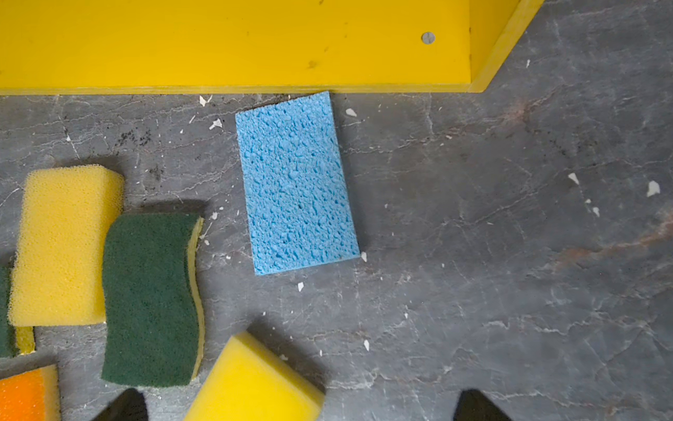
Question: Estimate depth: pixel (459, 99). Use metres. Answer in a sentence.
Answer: Pixel (459, 99) is at a depth of 0.275 meters.

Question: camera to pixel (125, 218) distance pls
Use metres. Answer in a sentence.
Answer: The camera depth at pixel (125, 218) is 0.250 meters.

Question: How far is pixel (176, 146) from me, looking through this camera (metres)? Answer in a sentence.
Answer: Pixel (176, 146) is at a depth of 0.283 meters.

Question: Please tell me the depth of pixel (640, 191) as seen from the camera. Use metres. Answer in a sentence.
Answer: As far as I can tell, pixel (640, 191) is 0.256 meters from the camera.

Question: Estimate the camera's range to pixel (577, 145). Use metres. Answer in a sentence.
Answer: The camera depth at pixel (577, 145) is 0.264 meters.

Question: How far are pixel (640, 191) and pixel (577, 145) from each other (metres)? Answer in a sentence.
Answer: The Euclidean distance from pixel (640, 191) to pixel (577, 145) measures 0.047 meters.

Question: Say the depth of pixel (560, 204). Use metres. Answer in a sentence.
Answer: From the viewpoint of this photo, pixel (560, 204) is 0.257 meters away.

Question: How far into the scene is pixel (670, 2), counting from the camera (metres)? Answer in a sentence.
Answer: Measured from the camera, pixel (670, 2) is 0.279 meters away.

